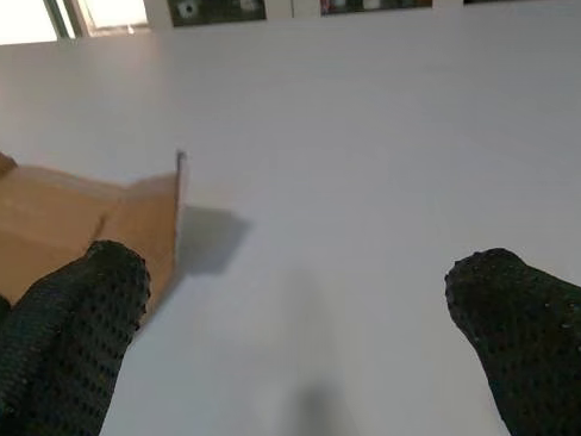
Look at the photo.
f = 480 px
Checking the point at (49, 378) against the point at (207, 260), the farther from the camera turns out to be the point at (207, 260).
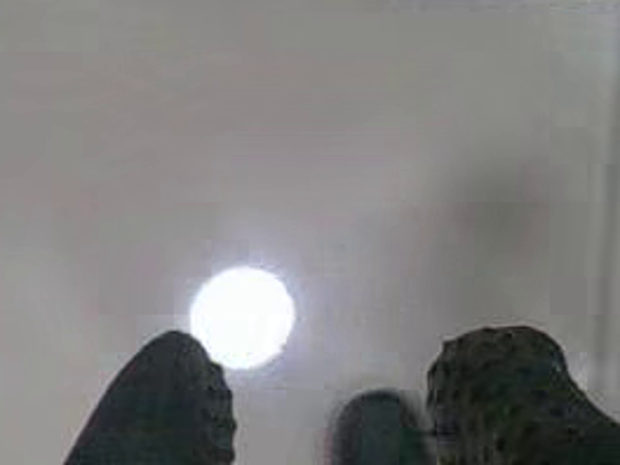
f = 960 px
Checking the point at (365, 447) against the point at (513, 442), the farther from the camera turns out to be the point at (365, 447).
